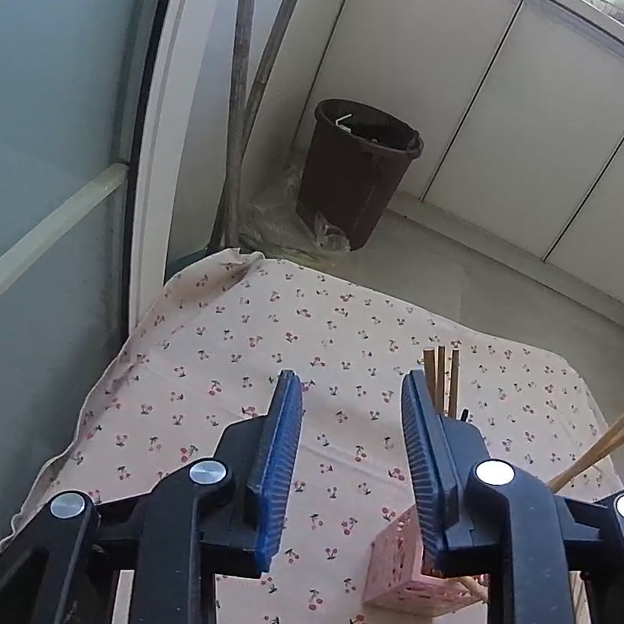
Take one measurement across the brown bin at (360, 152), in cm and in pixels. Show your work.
Physical size ≈ 21.4 cm
Edges: (309, 149), (393, 194)
Size in the image = √((393 − 309)² + (194 − 149)²) = 95 px
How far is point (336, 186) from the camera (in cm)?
101.0
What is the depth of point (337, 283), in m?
0.607
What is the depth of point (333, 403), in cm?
45.3
